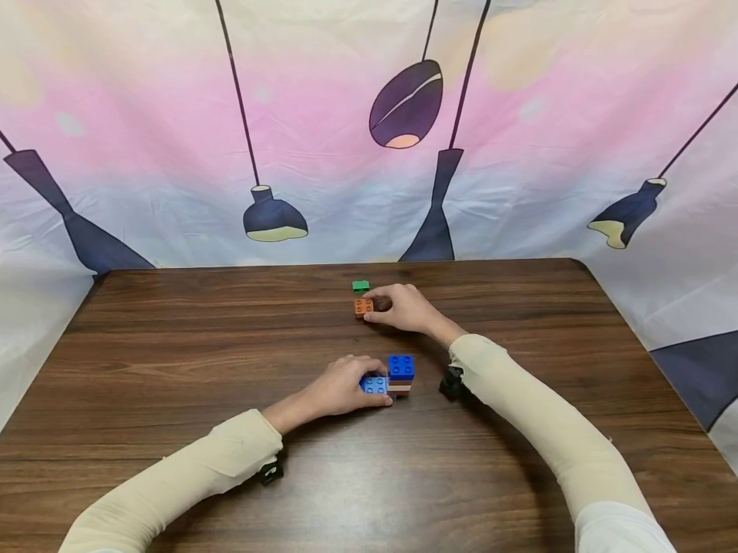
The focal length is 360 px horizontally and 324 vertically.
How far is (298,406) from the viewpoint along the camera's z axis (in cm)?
45.0

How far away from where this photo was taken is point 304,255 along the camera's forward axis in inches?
28.43

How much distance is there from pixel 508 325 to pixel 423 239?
23.2cm

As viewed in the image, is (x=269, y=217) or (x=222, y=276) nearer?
(x=269, y=217)

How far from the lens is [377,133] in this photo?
49.8 centimetres

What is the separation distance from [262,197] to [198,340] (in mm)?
292

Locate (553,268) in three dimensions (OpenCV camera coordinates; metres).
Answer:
(0.376, -0.019, 0.764)

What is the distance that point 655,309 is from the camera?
60.5 centimetres

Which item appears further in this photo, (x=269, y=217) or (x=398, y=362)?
(x=269, y=217)

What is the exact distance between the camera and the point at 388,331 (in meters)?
0.636

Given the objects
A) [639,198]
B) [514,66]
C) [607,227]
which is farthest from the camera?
[607,227]

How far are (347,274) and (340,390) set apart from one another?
309mm

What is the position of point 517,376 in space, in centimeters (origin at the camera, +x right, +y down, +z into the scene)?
(18.2, 13.7, 46.0)

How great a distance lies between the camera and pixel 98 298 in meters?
0.660

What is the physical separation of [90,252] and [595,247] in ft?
3.084

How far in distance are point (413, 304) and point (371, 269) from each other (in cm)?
20.4

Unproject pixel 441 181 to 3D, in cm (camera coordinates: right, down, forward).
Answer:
(11.7, -17.2, 59.7)

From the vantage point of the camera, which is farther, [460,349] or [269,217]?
[269,217]

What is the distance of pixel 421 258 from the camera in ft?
2.527

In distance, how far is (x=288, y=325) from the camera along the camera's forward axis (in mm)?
635

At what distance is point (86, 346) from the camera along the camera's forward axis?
587 mm

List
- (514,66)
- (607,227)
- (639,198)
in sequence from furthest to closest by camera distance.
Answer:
(607,227), (639,198), (514,66)

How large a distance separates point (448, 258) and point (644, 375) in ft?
1.246
